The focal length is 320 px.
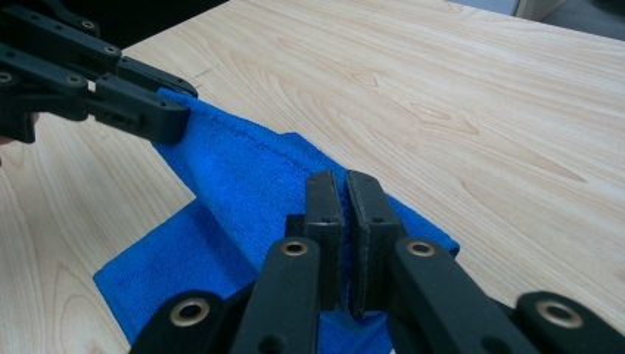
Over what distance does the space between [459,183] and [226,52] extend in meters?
0.301

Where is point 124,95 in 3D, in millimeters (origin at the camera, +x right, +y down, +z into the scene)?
(-84, -37, 144)

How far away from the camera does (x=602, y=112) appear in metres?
0.241

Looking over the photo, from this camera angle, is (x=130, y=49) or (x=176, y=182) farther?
(x=130, y=49)

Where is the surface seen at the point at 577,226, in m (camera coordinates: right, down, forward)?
(0.156, 0.029, 0.187)

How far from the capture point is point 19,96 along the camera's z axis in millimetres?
125

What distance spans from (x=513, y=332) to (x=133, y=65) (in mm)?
187

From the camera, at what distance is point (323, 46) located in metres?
0.358

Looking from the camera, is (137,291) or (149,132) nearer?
(149,132)

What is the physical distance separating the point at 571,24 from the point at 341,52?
5.064 feet

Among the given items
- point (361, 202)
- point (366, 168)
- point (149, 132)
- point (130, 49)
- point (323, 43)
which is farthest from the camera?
point (130, 49)

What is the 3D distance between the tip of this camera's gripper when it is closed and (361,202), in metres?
0.028

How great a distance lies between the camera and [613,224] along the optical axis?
0.184 m

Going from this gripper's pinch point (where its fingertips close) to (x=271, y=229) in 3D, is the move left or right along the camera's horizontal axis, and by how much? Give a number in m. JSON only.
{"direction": "left", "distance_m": 0.022}

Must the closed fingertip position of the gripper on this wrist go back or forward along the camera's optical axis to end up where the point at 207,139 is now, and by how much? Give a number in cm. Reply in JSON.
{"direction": "forward", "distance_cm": 3.5}

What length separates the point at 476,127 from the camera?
0.248 metres

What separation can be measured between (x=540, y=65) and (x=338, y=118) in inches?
7.49

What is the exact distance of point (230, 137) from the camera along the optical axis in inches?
5.18

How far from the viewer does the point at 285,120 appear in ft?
0.932

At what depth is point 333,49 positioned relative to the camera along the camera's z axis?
13.81 inches

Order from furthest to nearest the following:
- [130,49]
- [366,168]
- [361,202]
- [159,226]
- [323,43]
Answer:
[130,49]
[323,43]
[366,168]
[159,226]
[361,202]

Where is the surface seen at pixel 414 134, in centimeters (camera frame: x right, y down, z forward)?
(8.1, -3.3, 25.2)

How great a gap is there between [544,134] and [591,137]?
1.15 inches

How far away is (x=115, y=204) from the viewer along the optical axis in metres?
0.246

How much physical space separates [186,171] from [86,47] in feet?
0.265

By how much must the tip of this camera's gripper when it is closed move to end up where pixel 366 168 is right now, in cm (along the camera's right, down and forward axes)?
(3.1, -1.2, 12.3)

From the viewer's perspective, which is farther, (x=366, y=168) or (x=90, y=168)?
(x=90, y=168)
